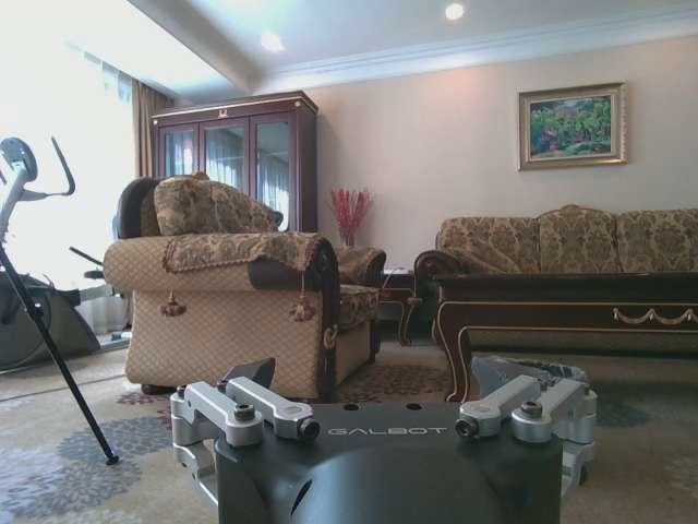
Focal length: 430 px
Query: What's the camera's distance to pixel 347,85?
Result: Looks like 154.2 in.
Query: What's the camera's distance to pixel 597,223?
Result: Looks like 122.6 in.
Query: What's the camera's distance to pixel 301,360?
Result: Looks like 62.4 in.
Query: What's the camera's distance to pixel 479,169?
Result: Looks like 141.7 in.
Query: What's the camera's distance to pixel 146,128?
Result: Looks like 157.8 in.
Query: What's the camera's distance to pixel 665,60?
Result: Looks like 127.6 in.
